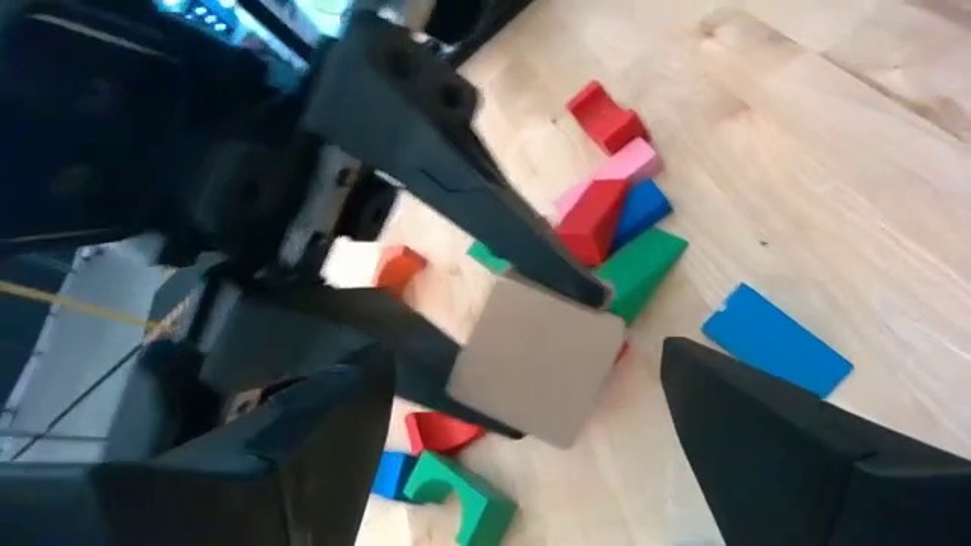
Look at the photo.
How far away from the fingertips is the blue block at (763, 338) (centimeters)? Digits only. 17.6
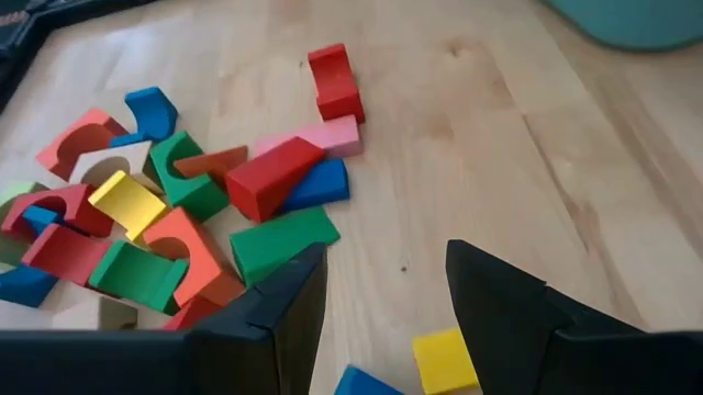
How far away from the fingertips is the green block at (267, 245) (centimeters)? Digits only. 11.5
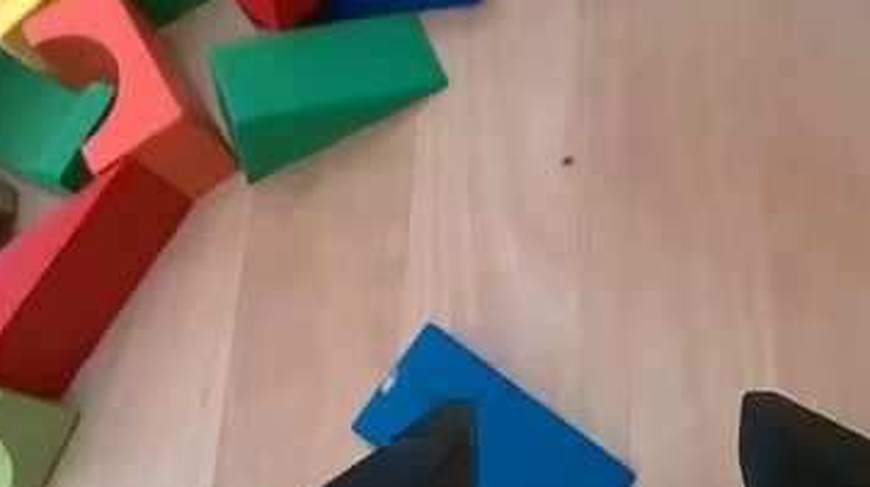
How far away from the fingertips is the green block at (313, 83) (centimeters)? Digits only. 14.8
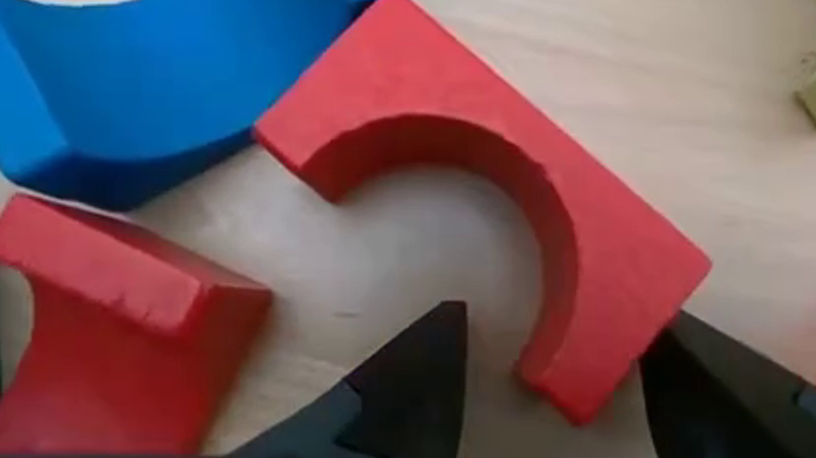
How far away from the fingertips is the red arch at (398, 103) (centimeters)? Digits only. 4.7
